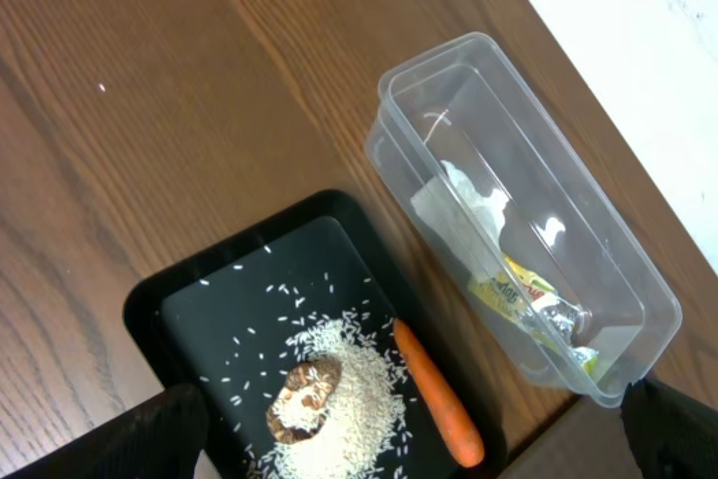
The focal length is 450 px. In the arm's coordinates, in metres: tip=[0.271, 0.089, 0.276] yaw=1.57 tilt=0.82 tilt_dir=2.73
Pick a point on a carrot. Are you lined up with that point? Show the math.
Carrot: pixel (457, 429)
Going straight down, the gripper lands at: (271, 382)
Error right in the picture ≈ 0.148 m
Error up in the picture ≈ -0.037 m
Picture right, in the arm's axes = (cos(yaw), sin(yaw)) = (cos(1.57), sin(1.57)) = (0.001, 1.000)
Picture up, in the arm's axes = (-sin(yaw), cos(yaw)) = (-1.000, 0.001)
Move = error right · picture right + error up · picture up = 0.148 · (0.001, 1.000) + (-0.037) · (-1.000, 0.001) = (0.037, 0.148) m
New position = tip + move = (0.271, 0.089) + (0.037, 0.148) = (0.308, 0.237) m
Length of the move = √(0.037² + 0.148²) = 0.153 m
Lined up (within 0.02 m)? 0.153 ≥ 0.02, so no
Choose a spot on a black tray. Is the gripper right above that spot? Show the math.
Black tray: pixel (189, 314)
Going straight down, the gripper lands at: (271, 382)
Error right in the picture ≈ -0.066 m
Error up in the picture ≈ 0.050 m
Picture right, in the arm's axes = (cos(yaw), sin(yaw)) = (cos(1.57), sin(1.57)) = (0.001, 1.000)
Picture up, in the arm's axes = (-sin(yaw), cos(yaw)) = (-1.000, 0.001)
Move = error right · picture right + error up · picture up = -0.066 · (0.001, 1.000) + 0.050 · (-1.000, 0.001) = (-0.050, -0.066) m
New position = tip + move = (0.271, 0.089) + (-0.050, -0.066) = (0.221, 0.023) m
Length of the move = √((-0.050)² + (-0.066)²) = 0.083 m
Lined up (within 0.02 m)? 0.083 ≥ 0.02, so no
